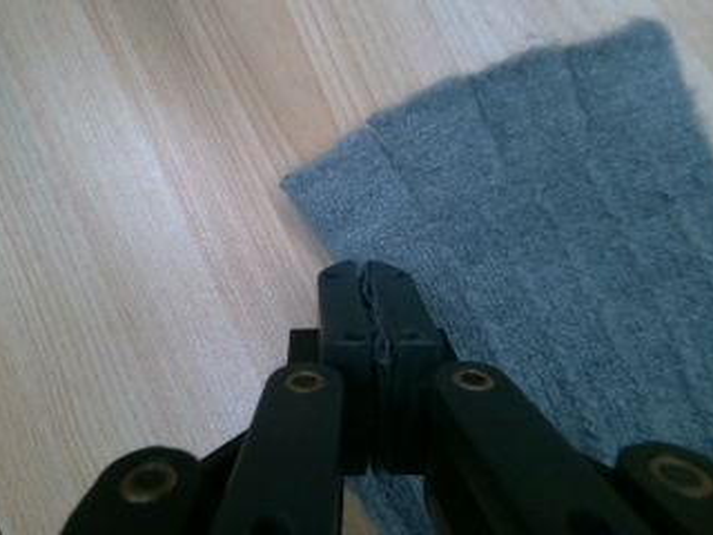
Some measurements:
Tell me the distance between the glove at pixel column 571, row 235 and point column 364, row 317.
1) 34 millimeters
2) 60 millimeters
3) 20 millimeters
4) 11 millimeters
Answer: 2
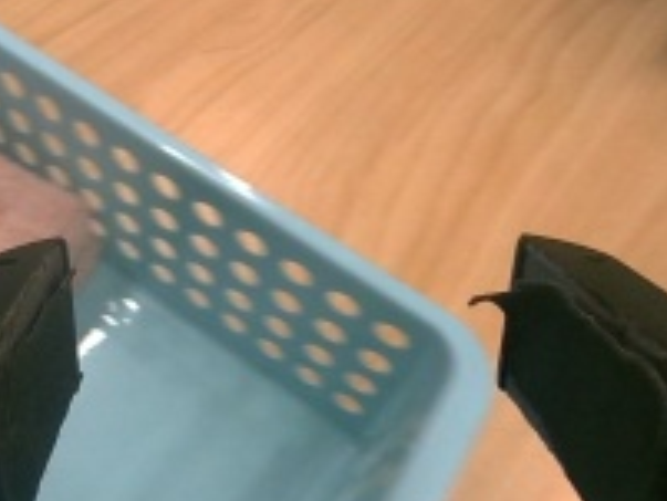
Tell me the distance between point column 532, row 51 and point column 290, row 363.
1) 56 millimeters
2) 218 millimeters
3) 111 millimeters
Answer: 2
